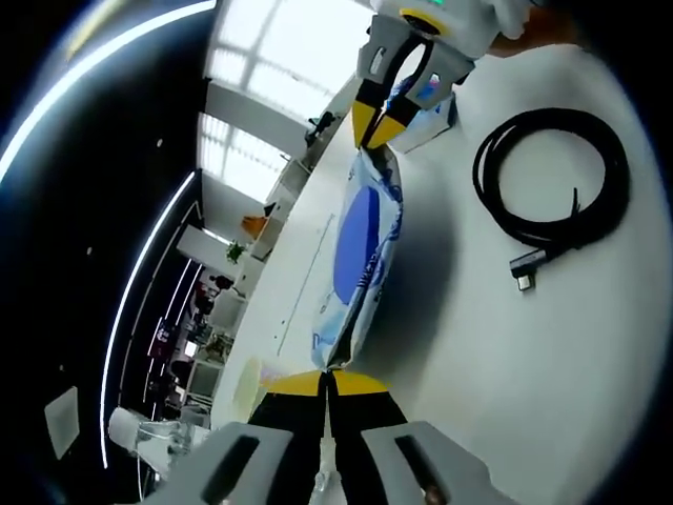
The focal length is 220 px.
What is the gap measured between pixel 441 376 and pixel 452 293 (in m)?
0.056

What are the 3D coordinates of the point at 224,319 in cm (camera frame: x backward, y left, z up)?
(-265.1, 142.1, -68.2)

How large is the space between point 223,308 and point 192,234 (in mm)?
2976

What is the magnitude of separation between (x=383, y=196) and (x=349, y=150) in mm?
540

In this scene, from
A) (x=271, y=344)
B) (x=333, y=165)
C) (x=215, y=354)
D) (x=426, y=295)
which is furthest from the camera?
(x=215, y=354)

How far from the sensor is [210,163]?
12.397 ft

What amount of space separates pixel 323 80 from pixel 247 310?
2.527 m

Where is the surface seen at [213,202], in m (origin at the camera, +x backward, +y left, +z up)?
(-4.951, 3.014, 1.663)

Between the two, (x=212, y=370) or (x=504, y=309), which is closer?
(x=504, y=309)

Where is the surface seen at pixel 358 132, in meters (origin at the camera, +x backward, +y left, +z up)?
(-0.176, -0.024, 0.124)

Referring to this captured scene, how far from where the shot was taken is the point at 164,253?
3935 mm

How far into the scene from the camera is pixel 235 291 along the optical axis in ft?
9.144

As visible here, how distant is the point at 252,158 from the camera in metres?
3.393

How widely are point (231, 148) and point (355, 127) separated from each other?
4.131 m

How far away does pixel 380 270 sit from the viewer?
0.131 meters

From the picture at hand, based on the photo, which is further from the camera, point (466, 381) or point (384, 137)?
point (384, 137)

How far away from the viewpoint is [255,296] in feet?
2.794

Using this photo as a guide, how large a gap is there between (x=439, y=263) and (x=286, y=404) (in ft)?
0.463

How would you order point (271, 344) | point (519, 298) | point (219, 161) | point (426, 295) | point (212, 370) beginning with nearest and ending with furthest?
point (519, 298) → point (426, 295) → point (271, 344) → point (212, 370) → point (219, 161)

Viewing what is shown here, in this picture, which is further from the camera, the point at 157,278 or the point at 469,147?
the point at 157,278

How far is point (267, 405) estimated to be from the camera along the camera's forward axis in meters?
0.073

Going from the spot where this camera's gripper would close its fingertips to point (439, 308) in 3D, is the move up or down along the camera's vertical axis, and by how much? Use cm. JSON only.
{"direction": "up", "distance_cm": 2.2}

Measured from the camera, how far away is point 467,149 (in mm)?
171

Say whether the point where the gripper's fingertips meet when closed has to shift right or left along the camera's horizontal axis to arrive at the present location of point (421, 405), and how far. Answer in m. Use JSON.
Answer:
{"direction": "right", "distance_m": 0.058}

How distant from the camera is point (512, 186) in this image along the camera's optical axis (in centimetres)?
11.2

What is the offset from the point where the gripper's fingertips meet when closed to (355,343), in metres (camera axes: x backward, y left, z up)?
(-0.001, -0.017, 0.006)

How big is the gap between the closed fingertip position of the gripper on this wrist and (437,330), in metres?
0.073
